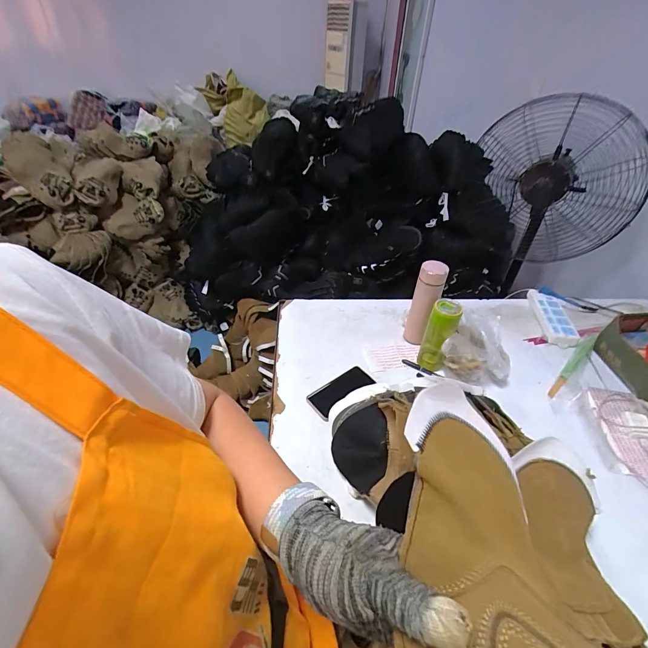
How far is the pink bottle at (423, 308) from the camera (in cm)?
87.6
